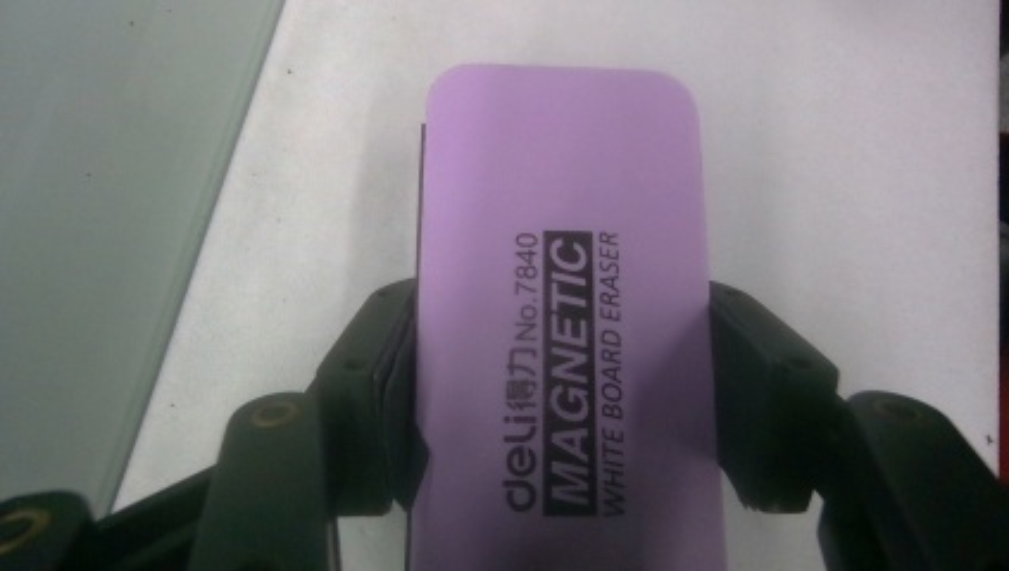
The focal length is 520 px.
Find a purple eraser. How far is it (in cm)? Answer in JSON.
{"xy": [572, 481], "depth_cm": 7.2}
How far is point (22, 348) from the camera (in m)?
0.083
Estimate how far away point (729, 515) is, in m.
0.113
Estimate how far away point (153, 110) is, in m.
0.098
